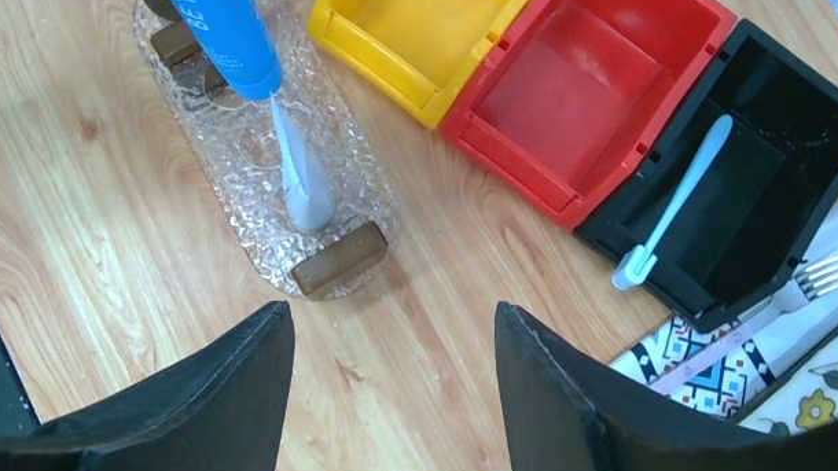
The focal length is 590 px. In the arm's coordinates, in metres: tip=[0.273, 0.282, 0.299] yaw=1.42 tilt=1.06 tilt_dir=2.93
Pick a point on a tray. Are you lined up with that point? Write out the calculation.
Tray: pixel (231, 175)
Where the gripper would land, going straight down: (351, 342)
Gap right in the image ≈ -0.088 m
Gap up in the image ≈ 0.121 m
Image right, in the arm's axes = (cos(yaw), sin(yaw)) = (cos(1.42), sin(1.42)) = (0.150, 0.989)
Image up, in the arm's axes = (-sin(yaw), cos(yaw)) = (-0.989, 0.150)
Move = gap right * image right + gap up * image up = -0.088 * (0.150, 0.989) + 0.121 * (-0.989, 0.150) = (-0.133, -0.069) m
New position = tip + move = (0.273, 0.282) + (-0.133, -0.069) = (0.140, 0.213) m
Distance to move = sqrt((-0.133)^2 + (-0.069)^2) = 0.150 m
Lined up (within 0.02 m)? 0.150 >= 0.02, so no
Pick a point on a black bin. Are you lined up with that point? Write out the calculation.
Black bin: pixel (779, 127)
Where the gripper would land, going straight down: (351, 342)
Gap right in the image ≈ 0.328 m
Gap up in the image ≈ 0.160 m
Image right, in the arm's axes = (cos(yaw), sin(yaw)) = (cos(1.42), sin(1.42)) = (0.150, 0.989)
Image up, in the arm's axes = (-sin(yaw), cos(yaw)) = (-0.989, 0.150)
Move = gap right * image right + gap up * image up = 0.328 * (0.150, 0.989) + 0.160 * (-0.989, 0.150) = (-0.109, 0.348) m
New position = tip + move = (0.273, 0.282) + (-0.109, 0.348) = (0.164, 0.630) m
Distance to move = sqrt((-0.109)^2 + 0.348^2) = 0.365 m
Lined up (within 0.02 m)? 0.365 >= 0.02, so no
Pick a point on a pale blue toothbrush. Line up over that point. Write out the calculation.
Pale blue toothbrush: pixel (679, 202)
Where the gripper would land, going straight down: (351, 342)
Gap right in the image ≈ 0.230 m
Gap up in the image ≈ 0.096 m
Image right, in the arm's axes = (cos(yaw), sin(yaw)) = (cos(1.42), sin(1.42)) = (0.150, 0.989)
Image up, in the arm's axes = (-sin(yaw), cos(yaw)) = (-0.989, 0.150)
Move = gap right * image right + gap up * image up = 0.230 * (0.150, 0.989) + 0.096 * (-0.989, 0.150) = (-0.060, 0.242) m
New position = tip + move = (0.273, 0.282) + (-0.060, 0.242) = (0.213, 0.524) m
Distance to move = sqrt((-0.060)^2 + 0.242^2) = 0.249 m
Lined up before moving (within 0.02 m)? 0.249 >= 0.02, so no
